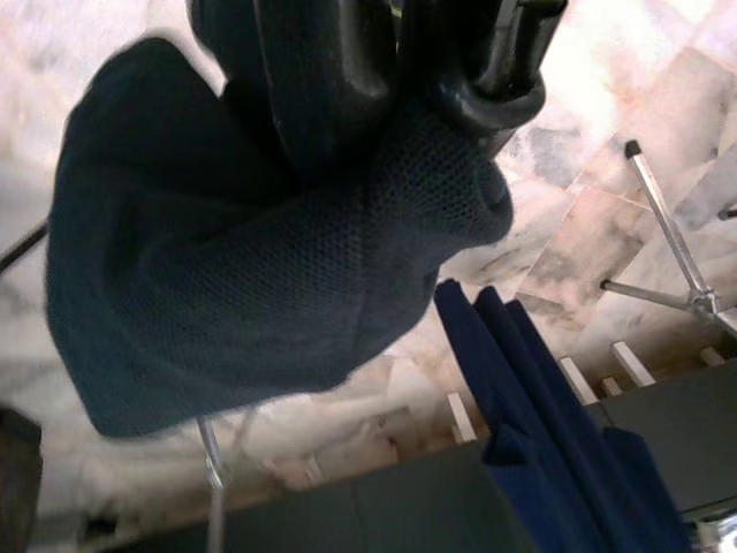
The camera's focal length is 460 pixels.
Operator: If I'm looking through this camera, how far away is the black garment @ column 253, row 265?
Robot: 0.067 m
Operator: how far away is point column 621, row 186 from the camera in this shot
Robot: 1.058 m
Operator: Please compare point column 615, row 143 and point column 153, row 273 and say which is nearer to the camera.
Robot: point column 153, row 273
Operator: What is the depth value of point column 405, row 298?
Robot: 0.082 m
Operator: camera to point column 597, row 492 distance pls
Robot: 0.627 m
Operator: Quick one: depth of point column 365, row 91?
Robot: 0.059 m
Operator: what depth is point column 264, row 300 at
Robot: 0.070 m
